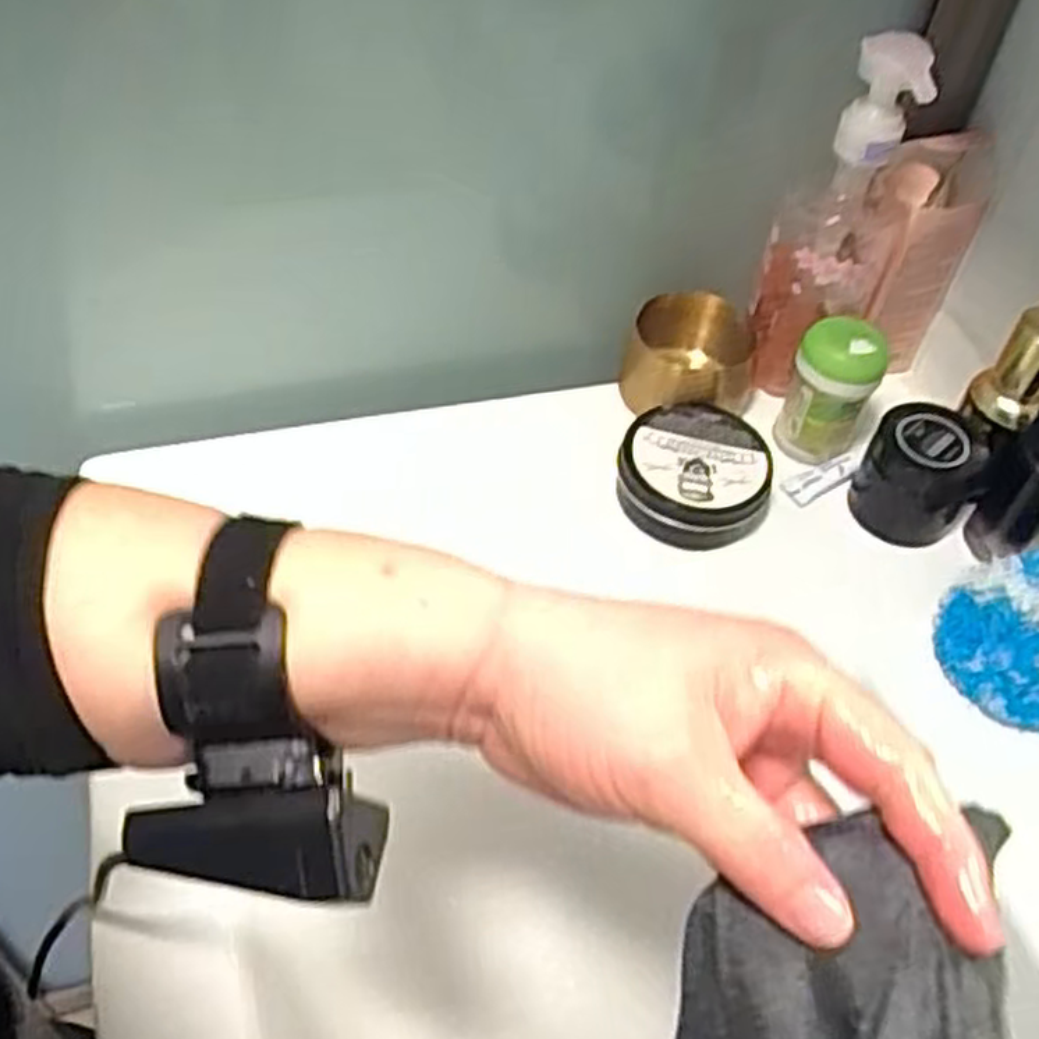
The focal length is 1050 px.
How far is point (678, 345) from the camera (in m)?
0.601
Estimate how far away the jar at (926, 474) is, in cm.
58.3
